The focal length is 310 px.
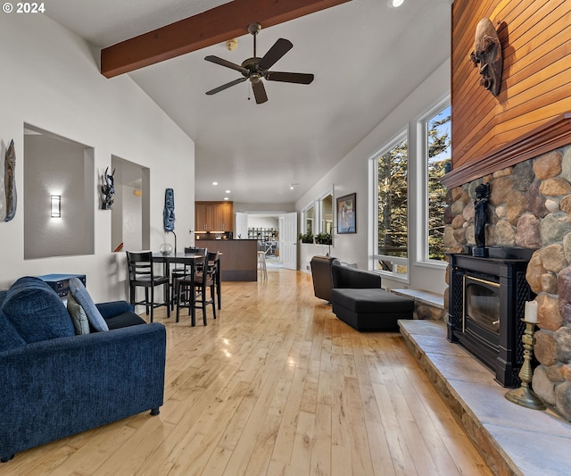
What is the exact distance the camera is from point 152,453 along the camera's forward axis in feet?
5.25

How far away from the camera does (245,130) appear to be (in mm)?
5555

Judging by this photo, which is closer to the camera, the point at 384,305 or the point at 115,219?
the point at 384,305

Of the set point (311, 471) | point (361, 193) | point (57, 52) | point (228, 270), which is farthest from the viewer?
point (228, 270)

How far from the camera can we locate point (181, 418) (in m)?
1.91

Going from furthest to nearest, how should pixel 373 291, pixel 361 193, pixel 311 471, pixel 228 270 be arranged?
pixel 228 270 → pixel 361 193 → pixel 373 291 → pixel 311 471

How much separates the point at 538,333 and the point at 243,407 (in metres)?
1.75

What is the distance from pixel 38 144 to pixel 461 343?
17.1 ft

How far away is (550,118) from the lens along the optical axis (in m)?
1.66

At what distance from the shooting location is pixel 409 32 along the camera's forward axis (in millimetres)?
2979

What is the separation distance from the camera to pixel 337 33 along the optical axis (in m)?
3.03

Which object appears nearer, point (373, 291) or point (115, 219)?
point (373, 291)

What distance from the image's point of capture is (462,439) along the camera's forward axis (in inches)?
67.6

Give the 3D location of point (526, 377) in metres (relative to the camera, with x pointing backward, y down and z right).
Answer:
(-1.63, 0.72, 1.25)

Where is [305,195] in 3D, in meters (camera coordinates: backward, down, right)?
(-11.80, -1.61, 0.75)

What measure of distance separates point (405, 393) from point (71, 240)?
169 inches

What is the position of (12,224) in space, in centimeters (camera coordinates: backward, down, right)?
(-255, -11, -221)

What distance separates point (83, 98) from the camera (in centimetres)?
330

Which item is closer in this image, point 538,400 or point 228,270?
point 538,400

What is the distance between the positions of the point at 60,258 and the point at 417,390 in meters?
3.35

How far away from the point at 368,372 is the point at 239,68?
2756mm

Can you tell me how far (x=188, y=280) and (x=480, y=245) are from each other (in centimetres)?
333

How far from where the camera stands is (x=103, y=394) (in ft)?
5.65
